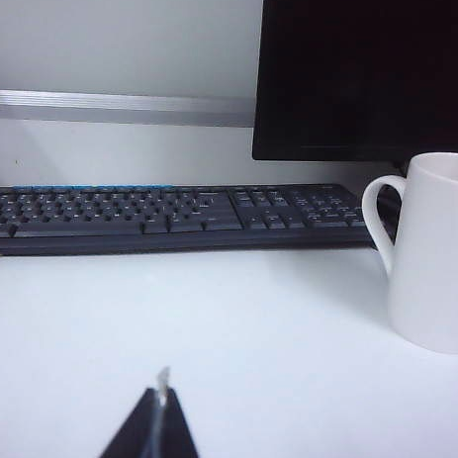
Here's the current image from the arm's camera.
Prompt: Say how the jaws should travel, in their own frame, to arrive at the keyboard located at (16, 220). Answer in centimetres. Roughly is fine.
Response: left 17, then down 12, then forward 30

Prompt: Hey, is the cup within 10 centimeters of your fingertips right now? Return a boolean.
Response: False

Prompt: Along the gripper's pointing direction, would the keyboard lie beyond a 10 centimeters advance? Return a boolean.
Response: True

